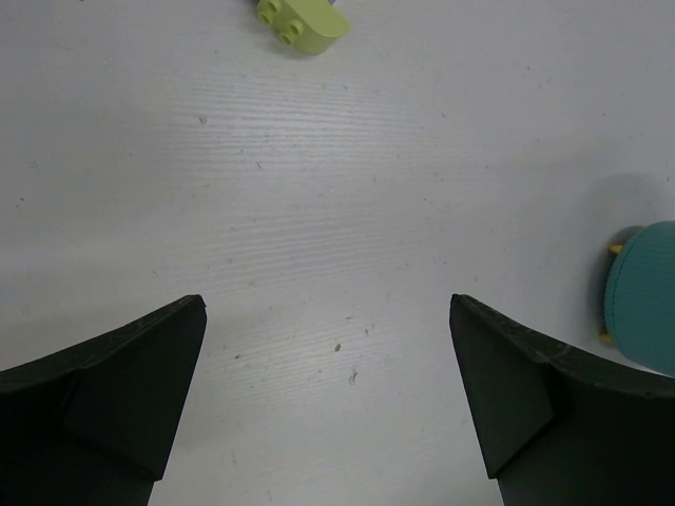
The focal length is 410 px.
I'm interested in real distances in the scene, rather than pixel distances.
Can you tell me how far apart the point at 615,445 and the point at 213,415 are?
0.249 m

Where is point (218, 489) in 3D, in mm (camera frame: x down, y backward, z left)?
(153, -272, 81)

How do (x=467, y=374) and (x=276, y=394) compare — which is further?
(x=276, y=394)

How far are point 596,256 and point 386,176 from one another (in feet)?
0.807

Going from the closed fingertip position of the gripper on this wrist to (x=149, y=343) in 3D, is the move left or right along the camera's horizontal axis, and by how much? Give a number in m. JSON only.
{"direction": "left", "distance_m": 0.045}

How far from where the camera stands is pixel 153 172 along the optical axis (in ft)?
0.765

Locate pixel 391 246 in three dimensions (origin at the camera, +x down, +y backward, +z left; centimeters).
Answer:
(-0.9, -30.2, -3.7)

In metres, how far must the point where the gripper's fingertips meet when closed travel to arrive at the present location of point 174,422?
0.061

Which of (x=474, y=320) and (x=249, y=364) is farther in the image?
(x=249, y=364)

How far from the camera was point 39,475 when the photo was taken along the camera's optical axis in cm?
7.1

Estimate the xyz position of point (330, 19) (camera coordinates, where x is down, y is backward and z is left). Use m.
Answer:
(-0.136, -0.232, 0.006)

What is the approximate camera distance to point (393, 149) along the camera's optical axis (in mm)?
294

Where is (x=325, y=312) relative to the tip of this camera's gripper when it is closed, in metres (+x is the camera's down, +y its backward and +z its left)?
(0.021, -0.138, 0.005)

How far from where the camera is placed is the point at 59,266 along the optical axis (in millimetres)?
220

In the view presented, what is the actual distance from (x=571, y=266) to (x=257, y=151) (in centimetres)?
30.6

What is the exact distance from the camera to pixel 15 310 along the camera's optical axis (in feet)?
0.705

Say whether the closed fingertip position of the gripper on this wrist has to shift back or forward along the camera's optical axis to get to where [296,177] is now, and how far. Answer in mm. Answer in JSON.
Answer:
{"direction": "forward", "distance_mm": 118}

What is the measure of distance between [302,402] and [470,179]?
21.1 cm

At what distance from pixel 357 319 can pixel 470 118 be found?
17.7cm

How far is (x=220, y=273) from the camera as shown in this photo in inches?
10.05

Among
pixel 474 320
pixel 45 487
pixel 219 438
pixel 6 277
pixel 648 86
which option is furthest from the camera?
pixel 648 86

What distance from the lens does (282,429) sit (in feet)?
0.936

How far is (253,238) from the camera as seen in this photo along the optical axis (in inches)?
10.28

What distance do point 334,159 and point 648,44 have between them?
347 millimetres

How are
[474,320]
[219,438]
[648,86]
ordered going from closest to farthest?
[474,320]
[219,438]
[648,86]

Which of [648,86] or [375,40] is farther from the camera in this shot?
[648,86]

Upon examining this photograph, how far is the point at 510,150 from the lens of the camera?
33.7 centimetres
